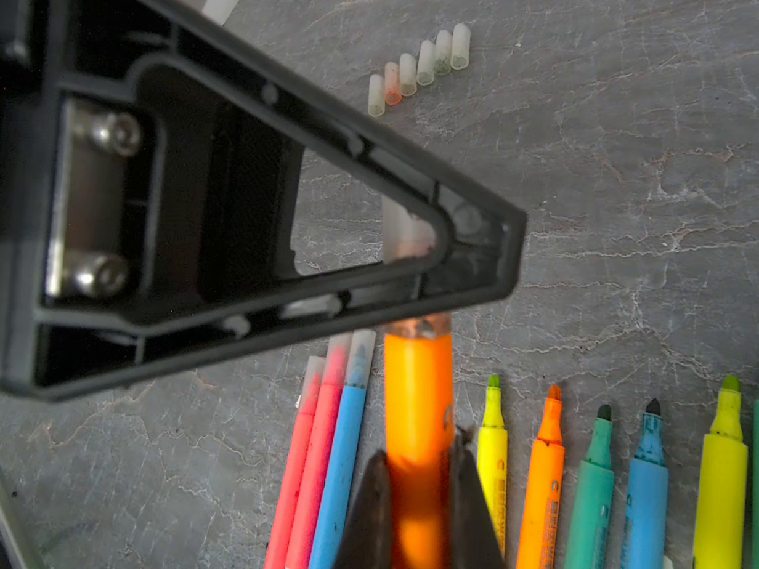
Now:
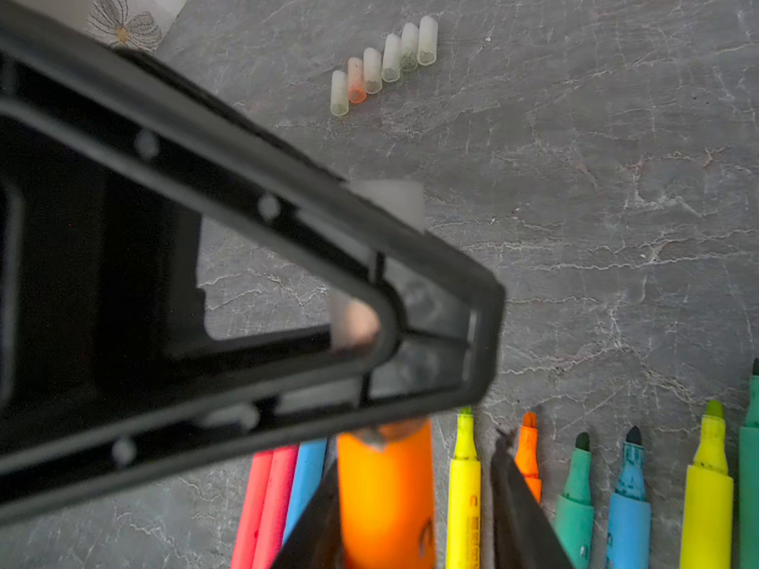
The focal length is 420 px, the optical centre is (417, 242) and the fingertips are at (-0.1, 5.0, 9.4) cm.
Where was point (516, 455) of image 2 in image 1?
[541, 424]
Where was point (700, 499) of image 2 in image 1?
[716, 463]
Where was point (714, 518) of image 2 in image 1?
[729, 481]
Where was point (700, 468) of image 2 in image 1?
[716, 435]
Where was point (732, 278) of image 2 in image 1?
[750, 264]
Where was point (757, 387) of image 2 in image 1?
out of view
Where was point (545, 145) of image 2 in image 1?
[572, 142]
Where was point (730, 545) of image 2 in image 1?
[743, 506]
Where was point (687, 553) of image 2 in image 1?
[702, 513]
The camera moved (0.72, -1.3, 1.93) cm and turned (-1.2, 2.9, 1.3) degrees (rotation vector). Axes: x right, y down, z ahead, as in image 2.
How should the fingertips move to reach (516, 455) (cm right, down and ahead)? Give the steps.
In image 1: (541, 424)
Lens distortion: small
With the camera's turn undone = (541, 424) rotated by (1.2, -2.9, -1.3) degrees = (521, 409)
Parallax in y = 409 - 455 = -46 px
Pixels from centre = 409 - 242 = 167 px
Depth = (focal length * move down - pixels from centre * move ahead) / parallax = (420 * (-1.3) - 167 * 1.93) / (-46) = (-546 - 322.31) / (-46) = -868.31 / (-46) = 18.9 cm
Right of the camera: about 4.5 cm
Down from the camera: about 9.0 cm
From the fingertips = (right, down, depth) - fingertips = (4.5, 9.0, 18.9) - (-0.1, 5.0, 9.4) = (4.6, 4.0, 9.5) cm
Is that point where the fingertips would close? no
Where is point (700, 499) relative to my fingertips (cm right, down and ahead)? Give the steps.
In image 1: (716, 463)
Lens distortion: small
With the camera's turn undone = (716, 463) rotated by (1.2, -2.9, -1.3) degrees = (687, 438)
Parallax in y = 438 - 499 = -61 px
Pixels from centre = 438 - 242 = 196 px
Depth = (focal length * move down - pixels from centre * move ahead) / parallax = (420 * (-1.3) - 196 * 1.93) / (-61) = (-546 - 378.28) / (-61) = -924.28 / (-61) = 15.2 cm
Right of the camera: about 10.3 cm
Down from the camera: about 8.8 cm
From the fingertips = (right, down, depth) - fingertips = (10.3, 8.8, 15.2) - (-0.1, 5.0, 9.4) = (10.4, 3.8, 5.8) cm
Is that point where the fingertips would close? no
